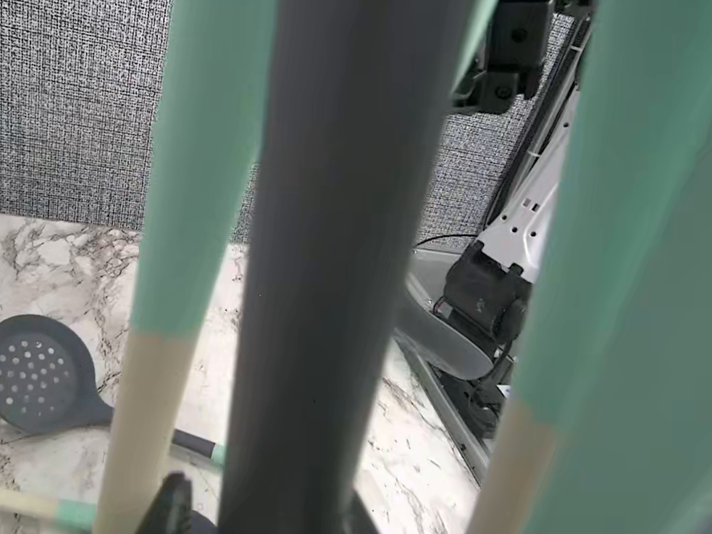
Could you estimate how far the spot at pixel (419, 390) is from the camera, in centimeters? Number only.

60.1

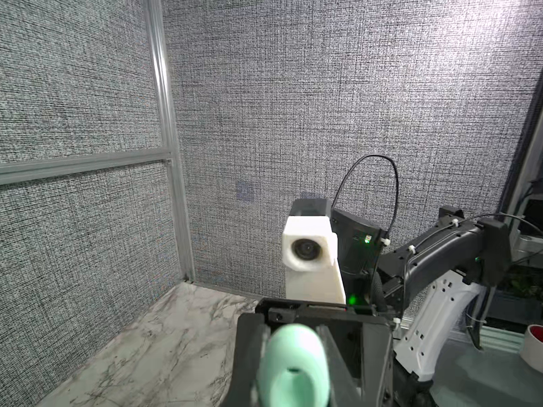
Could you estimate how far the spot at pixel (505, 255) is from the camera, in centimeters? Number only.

32.0

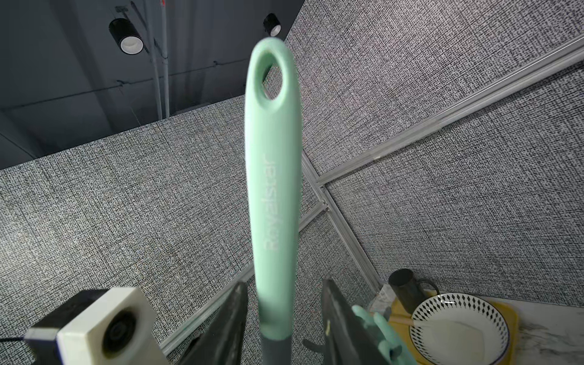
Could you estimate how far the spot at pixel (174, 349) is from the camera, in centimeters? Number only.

53.9

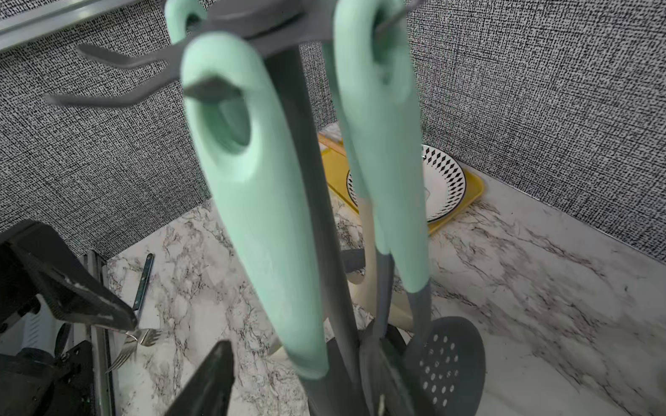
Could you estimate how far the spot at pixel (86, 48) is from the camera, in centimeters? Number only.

43.0

